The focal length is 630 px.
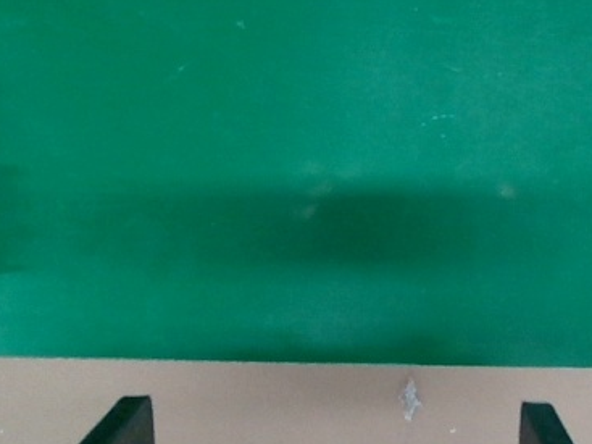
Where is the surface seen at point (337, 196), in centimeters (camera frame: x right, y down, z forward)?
(1.6, -1.0, 23.5)

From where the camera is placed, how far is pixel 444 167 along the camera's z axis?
226mm

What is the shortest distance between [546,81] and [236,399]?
22.7 cm

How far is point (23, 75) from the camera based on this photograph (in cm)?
24.6

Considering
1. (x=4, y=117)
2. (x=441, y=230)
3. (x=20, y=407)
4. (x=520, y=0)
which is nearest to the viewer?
(x=520, y=0)

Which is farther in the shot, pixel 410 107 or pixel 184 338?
pixel 184 338

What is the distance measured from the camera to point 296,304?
247 mm

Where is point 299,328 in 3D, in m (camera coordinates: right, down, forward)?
(0.002, 0.041, 0.249)

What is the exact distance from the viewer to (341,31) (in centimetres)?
22.1

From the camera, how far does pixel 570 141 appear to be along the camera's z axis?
0.21 metres

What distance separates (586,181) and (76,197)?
0.635 feet

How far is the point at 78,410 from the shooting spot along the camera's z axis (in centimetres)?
35.8

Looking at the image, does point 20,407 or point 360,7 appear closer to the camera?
point 360,7

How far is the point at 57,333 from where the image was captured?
26.8 centimetres

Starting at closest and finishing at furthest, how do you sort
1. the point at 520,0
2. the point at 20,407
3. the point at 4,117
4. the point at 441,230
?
the point at 520,0, the point at 441,230, the point at 4,117, the point at 20,407

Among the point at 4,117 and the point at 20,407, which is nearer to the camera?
the point at 4,117

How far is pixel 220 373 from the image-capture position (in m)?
0.34

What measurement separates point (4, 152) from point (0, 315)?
6.7cm

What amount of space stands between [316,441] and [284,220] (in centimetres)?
15.2

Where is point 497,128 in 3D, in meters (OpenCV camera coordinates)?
(0.073, -0.034, 0.219)

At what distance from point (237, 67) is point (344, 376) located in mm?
173

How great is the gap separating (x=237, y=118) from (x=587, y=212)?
0.442 feet

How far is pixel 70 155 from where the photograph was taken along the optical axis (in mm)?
250
